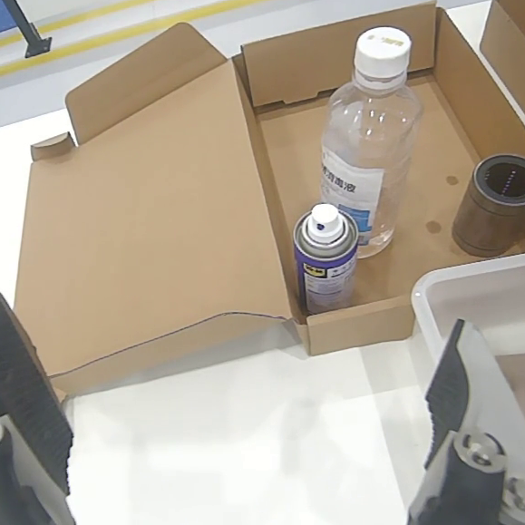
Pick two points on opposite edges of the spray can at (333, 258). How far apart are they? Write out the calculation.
Actual size ≈ 4.0 cm
Edges: (296, 258), (355, 258)
Size in the image = 355 − 296 = 59 px
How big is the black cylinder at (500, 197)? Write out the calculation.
Actual size ≈ 8.2 cm
Edges: (469, 252), (523, 158)
Size in the image = √((523 − 469)² + (252 − 158)²) = 108 px
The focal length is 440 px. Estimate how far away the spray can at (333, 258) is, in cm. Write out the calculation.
Depth = focal length × actual size ÷ size in the image = 440 × 4.0 ÷ 59 = 29.8 cm
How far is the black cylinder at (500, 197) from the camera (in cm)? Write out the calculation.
Depth = focal length × actual size ÷ size in the image = 440 × 8.2 ÷ 108 = 33.4 cm
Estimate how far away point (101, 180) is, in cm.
45.9
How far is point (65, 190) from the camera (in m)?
0.478
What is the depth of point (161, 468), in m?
0.337
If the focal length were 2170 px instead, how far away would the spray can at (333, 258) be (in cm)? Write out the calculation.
Depth = focal length × actual size ÷ size in the image = 2170 × 4.0 ÷ 59 = 147.1 cm
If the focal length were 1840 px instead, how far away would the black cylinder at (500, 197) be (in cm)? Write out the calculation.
Depth = focal length × actual size ÷ size in the image = 1840 × 8.2 ÷ 108 = 139.7 cm
